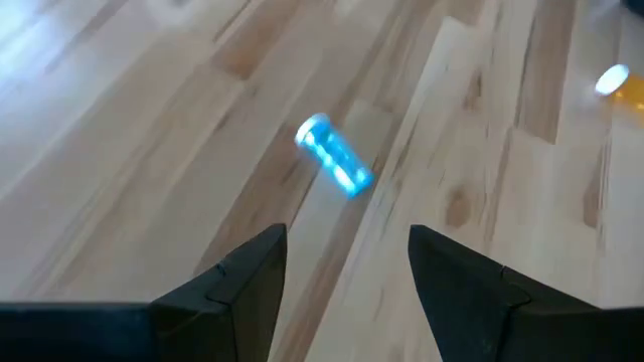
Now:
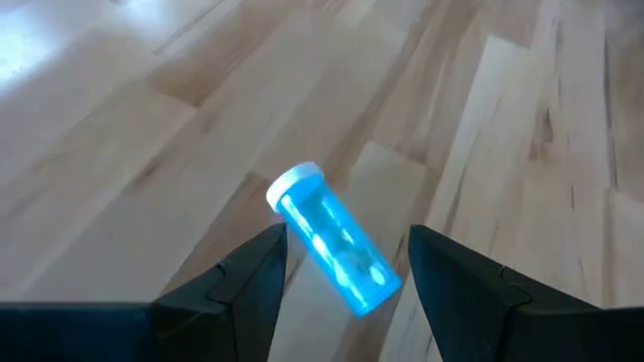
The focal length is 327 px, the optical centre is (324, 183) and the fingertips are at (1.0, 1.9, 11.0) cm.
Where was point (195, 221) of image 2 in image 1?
[248, 160]
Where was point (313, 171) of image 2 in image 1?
[324, 118]
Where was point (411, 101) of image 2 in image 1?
[385, 69]
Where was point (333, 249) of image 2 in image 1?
[336, 161]
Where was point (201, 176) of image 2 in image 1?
[254, 127]
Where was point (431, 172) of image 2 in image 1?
[396, 118]
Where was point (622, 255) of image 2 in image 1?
[512, 167]
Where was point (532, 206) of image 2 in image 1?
[459, 139]
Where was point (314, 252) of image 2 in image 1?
[324, 166]
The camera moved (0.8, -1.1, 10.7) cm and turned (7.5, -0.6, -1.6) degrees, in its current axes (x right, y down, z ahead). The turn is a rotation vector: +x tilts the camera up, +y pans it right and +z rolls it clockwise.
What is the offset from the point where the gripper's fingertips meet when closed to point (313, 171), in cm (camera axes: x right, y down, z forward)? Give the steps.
Same point in image 1: (324, 118)
Lens distortion: small
Corrected for the turn = (324, 118) rotated by (-7.5, 0.6, 1.6) degrees = (329, 162)
Parallax in x = 329 - 313 = 16 px
Pixels from centre = 329 - 324 = 5 px
Depth = (focal length * move right - pixels from centre * move ahead) / parallax = (327 * 0.8 - 5 * 10.7) / 16 = (261.6 - 53.5) / 16 = 208.1 / 16 = 13.0 cm
Right of the camera = (x - centre x) * depth / focal length = (313 - 324) * 13.0 / 327 = -0.4 cm
Down from the camera = (y - centre y) * depth / focal length = (171 - 183) * 13.0 / 327 = -0.5 cm
Offset = (right, down, depth) - fingertips = (-0.4, -0.5, 13.0) - (1.0, 1.9, 11.0) = (-1.4, -2.4, 2.0) cm
Would closing now pinch that exact spot? no
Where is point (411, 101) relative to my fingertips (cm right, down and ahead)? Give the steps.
Same point in image 1: (385, 69)
Lens distortion: small
Corrected for the turn = (385, 69) rotated by (-7.5, 0.6, 1.6) degrees = (389, 117)
Parallax in x = 389 - 411 = -22 px
Pixels from centre = 389 - 324 = 65 px
Depth = (focal length * move right - pixels from centre * move ahead) / parallax = (327 * 0.8 - 65 * 10.7) / (-22) = (261.6 - 695.5) / (-22) = -433.9 / (-22) = 19.7 cm
Right of the camera = (x - centre x) * depth / focal length = (411 - 324) * 19.7 / 327 = 5.2 cm
Down from the camera = (y - centre y) * depth / focal length = (101 - 183) * 19.7 / 327 = -4.9 cm
Offset = (right, down, depth) - fingertips = (5.2, -4.9, 19.7) - (1.0, 1.9, 11.0) = (4.2, -6.8, 8.7) cm
Would closing now pinch that exact spot? no
